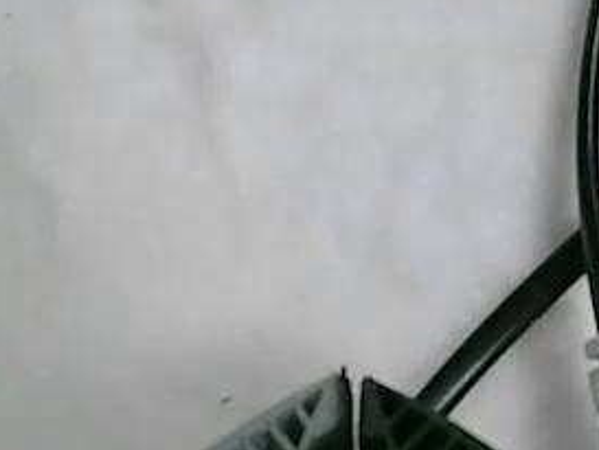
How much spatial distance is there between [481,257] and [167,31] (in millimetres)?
72

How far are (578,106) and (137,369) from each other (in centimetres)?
8.9

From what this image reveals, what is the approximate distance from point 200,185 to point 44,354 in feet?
0.137

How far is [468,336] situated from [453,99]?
0.133 feet

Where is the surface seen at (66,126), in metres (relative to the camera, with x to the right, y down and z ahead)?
(-0.043, -0.018, 0.191)

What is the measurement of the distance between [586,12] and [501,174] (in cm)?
3.1

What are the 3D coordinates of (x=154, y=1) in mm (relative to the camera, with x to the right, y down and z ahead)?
(-27, -41, 188)

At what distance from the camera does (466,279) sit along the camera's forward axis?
0.163 metres

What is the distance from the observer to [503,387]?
160 mm

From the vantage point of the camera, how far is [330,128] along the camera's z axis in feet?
0.567

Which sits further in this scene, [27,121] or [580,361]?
[27,121]

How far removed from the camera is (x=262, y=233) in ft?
0.573

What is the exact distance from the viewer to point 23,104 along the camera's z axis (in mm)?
195

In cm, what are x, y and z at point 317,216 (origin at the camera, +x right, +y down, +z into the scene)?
(0.3, -0.2, 17.1)

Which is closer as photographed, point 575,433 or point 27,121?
point 575,433

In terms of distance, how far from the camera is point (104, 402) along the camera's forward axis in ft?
0.591

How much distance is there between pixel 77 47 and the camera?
0.192m

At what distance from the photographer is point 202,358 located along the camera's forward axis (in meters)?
0.175

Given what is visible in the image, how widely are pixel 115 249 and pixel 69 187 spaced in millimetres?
15

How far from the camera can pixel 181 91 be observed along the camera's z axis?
184 mm
